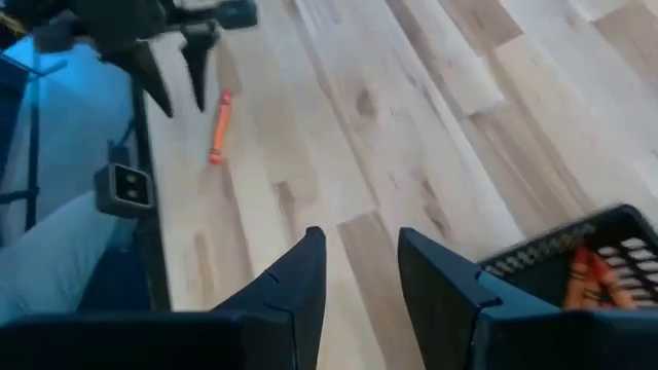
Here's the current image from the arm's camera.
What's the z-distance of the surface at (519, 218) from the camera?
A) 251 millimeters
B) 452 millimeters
A
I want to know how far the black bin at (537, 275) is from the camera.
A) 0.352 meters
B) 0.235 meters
B
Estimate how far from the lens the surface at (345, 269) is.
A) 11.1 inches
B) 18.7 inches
A
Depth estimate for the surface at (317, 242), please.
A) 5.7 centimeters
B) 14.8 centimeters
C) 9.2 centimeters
C
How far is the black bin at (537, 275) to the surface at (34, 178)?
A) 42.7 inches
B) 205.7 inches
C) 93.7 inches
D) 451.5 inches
C
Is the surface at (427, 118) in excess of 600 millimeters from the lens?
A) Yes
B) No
B
